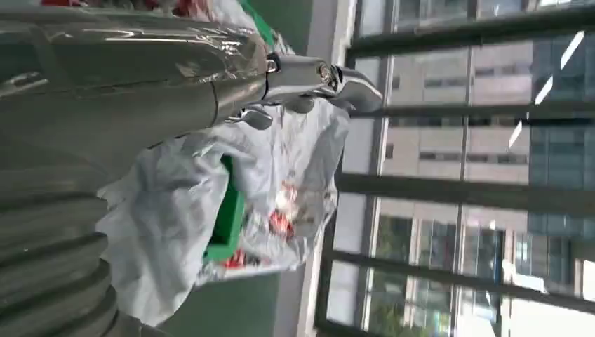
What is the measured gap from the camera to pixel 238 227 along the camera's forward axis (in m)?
0.363
